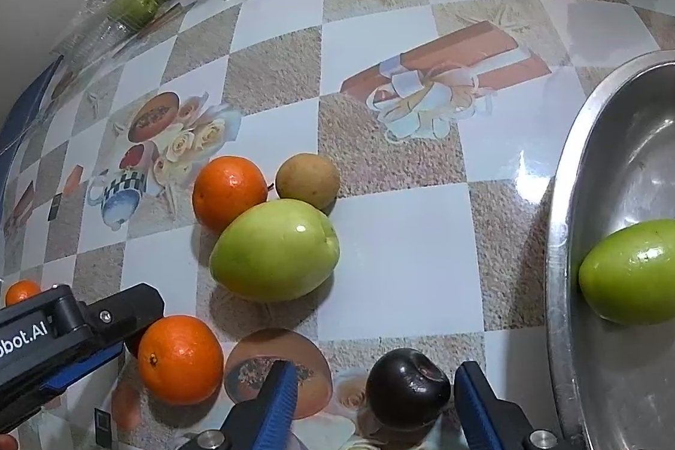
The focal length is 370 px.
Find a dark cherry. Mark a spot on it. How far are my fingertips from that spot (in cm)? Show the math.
Where the fingertips would meet: pixel (375, 377), depth ≈ 12.9 cm
Dark cherry: pixel (409, 392), depth ≈ 11.4 cm
Ahead = object depth - fingertip depth = 11.4 - 12.9 = -1.5 cm
Right of the fingertips ≈ 1.1 cm
Down from the fingertips ≈ 0.1 cm
Straight-line distance = √(ahead² + right² + down²) = √((-1.5)² + 1.1² + 0.1²) = 1.9 cm
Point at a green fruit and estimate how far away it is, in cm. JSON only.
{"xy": [648, 273], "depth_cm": 9.4}
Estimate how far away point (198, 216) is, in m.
0.151
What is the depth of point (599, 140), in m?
0.111
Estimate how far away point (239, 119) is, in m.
0.186
